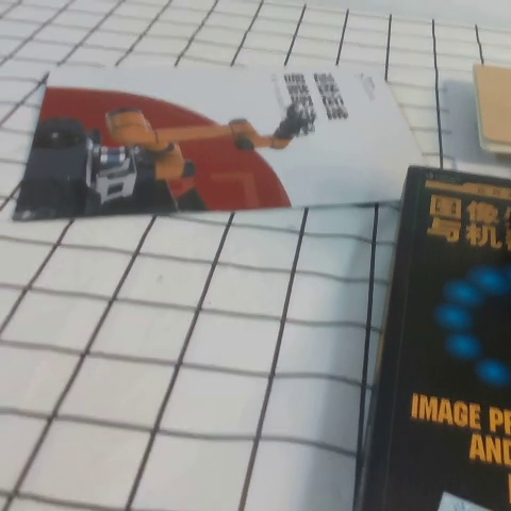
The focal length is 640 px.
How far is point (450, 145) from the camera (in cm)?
52.1
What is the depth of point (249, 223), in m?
0.42
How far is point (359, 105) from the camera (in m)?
0.55
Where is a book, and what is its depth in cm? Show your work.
Position in the image: (150, 138)
Endpoints: (32, 143), (408, 126)
Apparent span = √((408 − 32)² + (143 − 126)²) = 376 px
True span ≈ 28.8 cm
Distance from the camera = focal length × true span ÷ apparent span = 640 × 28.8 ÷ 376 = 49.0 cm
